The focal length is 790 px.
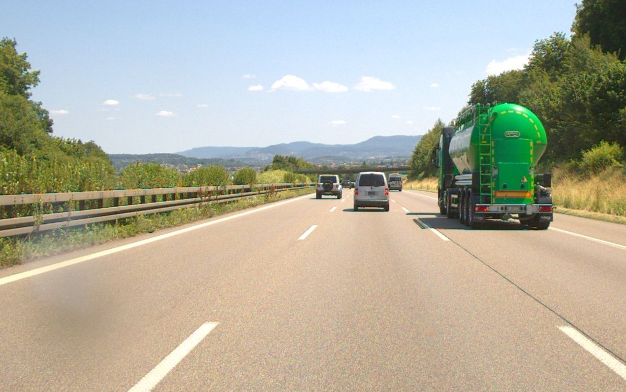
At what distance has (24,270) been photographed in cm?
1335

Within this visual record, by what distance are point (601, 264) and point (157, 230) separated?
13009mm

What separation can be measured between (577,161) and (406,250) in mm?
41133

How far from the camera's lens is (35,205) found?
17186mm

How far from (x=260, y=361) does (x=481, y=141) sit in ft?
60.1

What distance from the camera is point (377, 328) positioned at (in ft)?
26.7

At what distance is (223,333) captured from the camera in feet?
25.9

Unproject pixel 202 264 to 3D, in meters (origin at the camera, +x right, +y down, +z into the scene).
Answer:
(-1.96, 1.14, 14.26)

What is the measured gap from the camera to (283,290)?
10841 millimetres

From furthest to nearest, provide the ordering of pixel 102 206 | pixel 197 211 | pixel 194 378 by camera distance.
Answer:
pixel 197 211
pixel 102 206
pixel 194 378

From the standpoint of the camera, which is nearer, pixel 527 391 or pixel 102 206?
pixel 527 391

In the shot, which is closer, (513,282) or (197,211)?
(513,282)

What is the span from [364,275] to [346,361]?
594cm

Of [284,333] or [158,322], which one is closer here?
[284,333]

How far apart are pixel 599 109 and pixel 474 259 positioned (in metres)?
43.4

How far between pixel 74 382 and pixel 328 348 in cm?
223

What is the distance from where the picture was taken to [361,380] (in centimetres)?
605

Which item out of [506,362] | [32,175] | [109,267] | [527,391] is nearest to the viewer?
[527,391]

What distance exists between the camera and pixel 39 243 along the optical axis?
54.3 feet

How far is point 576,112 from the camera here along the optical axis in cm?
5803

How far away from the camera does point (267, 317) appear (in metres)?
8.77

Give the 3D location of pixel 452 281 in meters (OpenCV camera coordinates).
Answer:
(2.09, 1.22, 11.88)

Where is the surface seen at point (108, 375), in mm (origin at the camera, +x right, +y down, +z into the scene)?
(-1568, 1313, 6284)
